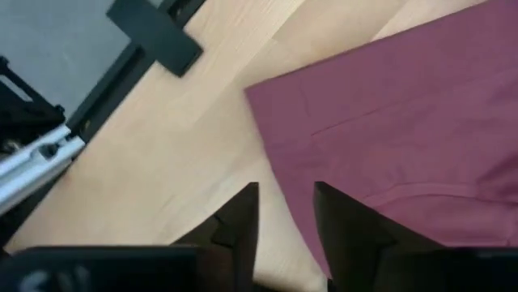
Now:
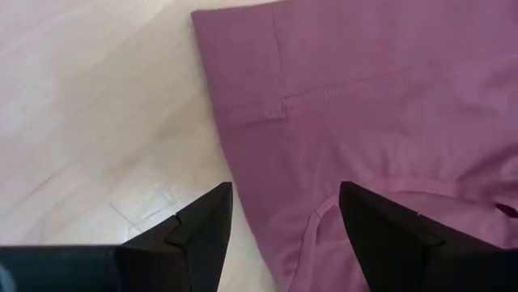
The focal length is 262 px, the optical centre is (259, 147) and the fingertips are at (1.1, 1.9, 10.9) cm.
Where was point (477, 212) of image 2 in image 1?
[498, 210]
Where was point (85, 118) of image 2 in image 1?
[186, 160]
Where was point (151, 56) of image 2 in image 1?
[222, 118]
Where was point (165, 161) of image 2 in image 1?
[238, 182]
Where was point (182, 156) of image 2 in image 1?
[248, 179]
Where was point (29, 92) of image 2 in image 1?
[153, 147]
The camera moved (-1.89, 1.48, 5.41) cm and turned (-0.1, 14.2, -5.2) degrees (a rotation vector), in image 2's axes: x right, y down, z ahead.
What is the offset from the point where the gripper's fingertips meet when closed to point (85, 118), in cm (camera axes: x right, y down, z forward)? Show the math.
In image 1: (186, 160)
Lens distortion: small
Without the rotation = (186, 160) rotated by (0.1, -14.2, 5.2) degrees = (108, 150)
Parallax in y = 150 - 118 = 32 px
Pixels from centre = 150 - 147 = 3 px
Depth = (focal length * move down - pixels from centre * move ahead) / parallax = (262 * 1.48 - 3 * 5.41) / 32 = (387.76 - 16.23) / 32 = 371.53 / 32 = 11.6 cm
Right of the camera = (x - centre x) * depth / focal length = (85 - 259) * 11.6 / 262 = -7.7 cm
Down from the camera = (y - centre y) * depth / focal length = (118 - 147) * 11.6 / 262 = -1.3 cm
From the fingertips = (right, down, depth) - fingertips = (-7.7, -1.3, 11.6) - (1.1, 1.9, 10.9) = (-8.8, -3.2, 0.7) cm
If I closed now, would that point be between the fingertips? no
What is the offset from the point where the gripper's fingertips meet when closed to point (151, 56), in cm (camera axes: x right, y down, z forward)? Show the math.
In image 1: (222, 118)
Lens distortion: small
Without the rotation = (222, 118) rotated by (0.1, -14.2, 5.2) degrees = (155, 109)
Parallax in y = 109 - 56 = 53 px
Pixels from centre = 109 - 147 = -38 px
Depth = (focal length * move down - pixels from centre * move ahead) / parallax = (262 * 1.48 - (-38) * 5.41) / 53 = (387.76 - (-205.58)) / 53 = 593.34 / 53 = 11.2 cm
Right of the camera = (x - centre x) * depth / focal length = (151 - 259) * 11.2 / 262 = -4.6 cm
Down from the camera = (y - centre y) * depth / focal length = (56 - 147) * 11.2 / 262 = -3.9 cm
From the fingertips = (right, down, depth) - fingertips = (-4.6, -3.9, 11.2) - (1.1, 1.9, 10.9) = (-5.7, -5.8, 0.3) cm
If I closed now, would that point be between the fingertips? no
